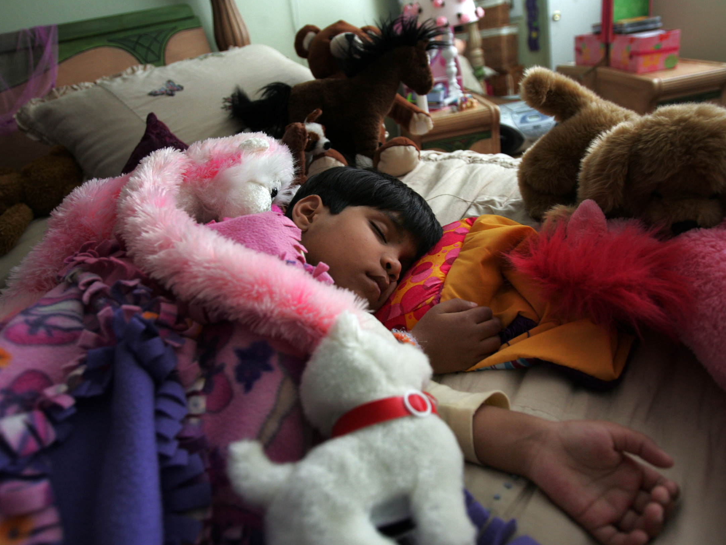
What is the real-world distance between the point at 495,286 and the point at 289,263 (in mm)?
441

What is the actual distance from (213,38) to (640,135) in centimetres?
192

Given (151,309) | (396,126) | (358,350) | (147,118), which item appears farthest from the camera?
(396,126)

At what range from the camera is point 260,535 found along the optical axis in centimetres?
48

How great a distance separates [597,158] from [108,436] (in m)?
0.78

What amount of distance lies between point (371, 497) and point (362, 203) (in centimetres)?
64

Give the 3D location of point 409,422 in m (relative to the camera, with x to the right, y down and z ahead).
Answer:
(0.05, 0.14, 0.45)

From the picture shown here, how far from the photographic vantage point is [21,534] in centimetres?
41

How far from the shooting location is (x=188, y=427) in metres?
0.51

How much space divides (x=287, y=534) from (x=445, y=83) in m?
2.15

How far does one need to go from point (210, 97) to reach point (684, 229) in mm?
1419

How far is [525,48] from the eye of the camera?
289 cm

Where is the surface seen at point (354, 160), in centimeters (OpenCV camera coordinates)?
(-3, -37, 155)

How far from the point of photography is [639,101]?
1.99 metres

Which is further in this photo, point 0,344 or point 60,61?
point 60,61

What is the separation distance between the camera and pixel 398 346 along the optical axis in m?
0.52

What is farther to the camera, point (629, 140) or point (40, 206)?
point (40, 206)

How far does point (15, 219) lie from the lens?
1.24 metres

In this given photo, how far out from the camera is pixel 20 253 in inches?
46.1

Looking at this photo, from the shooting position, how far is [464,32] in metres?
2.78

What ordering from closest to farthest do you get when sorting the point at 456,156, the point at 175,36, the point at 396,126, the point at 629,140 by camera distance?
1. the point at 629,140
2. the point at 456,156
3. the point at 175,36
4. the point at 396,126

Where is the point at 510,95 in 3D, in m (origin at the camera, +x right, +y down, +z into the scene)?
(0.92, -1.11, 2.88)

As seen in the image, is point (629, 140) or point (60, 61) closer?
point (629, 140)
